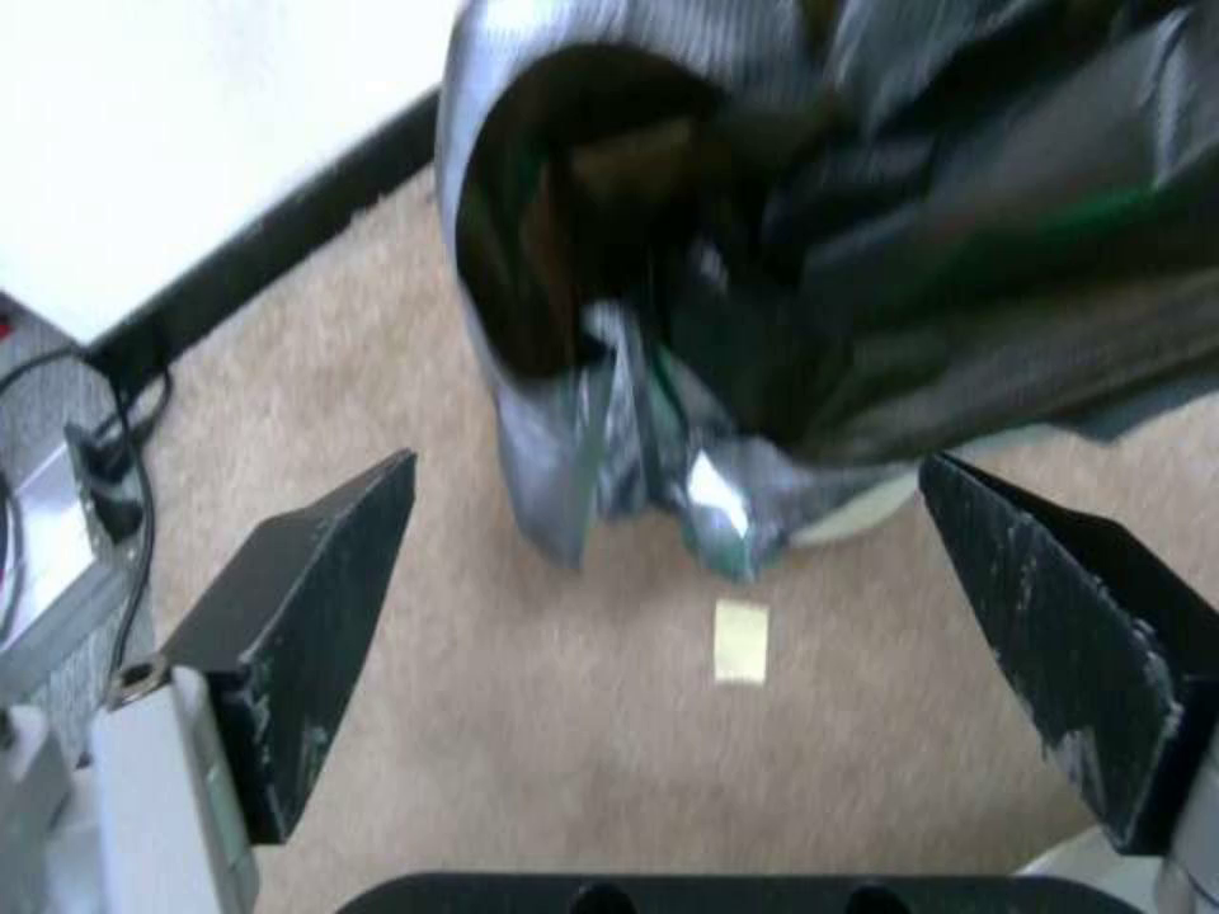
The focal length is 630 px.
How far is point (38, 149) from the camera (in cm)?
48.9
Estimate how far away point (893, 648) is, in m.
0.403
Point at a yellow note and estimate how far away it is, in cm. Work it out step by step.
Pixel: (742, 641)
Edges: (712, 641), (768, 644)
Apparent span = √((768 − 712)² + (644 − 641)²) = 56 px
Actual span ≈ 3.7 cm
Distance = focal length × actual span / apparent span = 630 × 3.7 / 56 = 41.6 cm
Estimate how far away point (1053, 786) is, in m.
0.363
